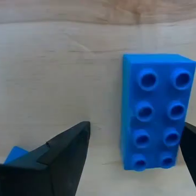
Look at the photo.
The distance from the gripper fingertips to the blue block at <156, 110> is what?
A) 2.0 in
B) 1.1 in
B
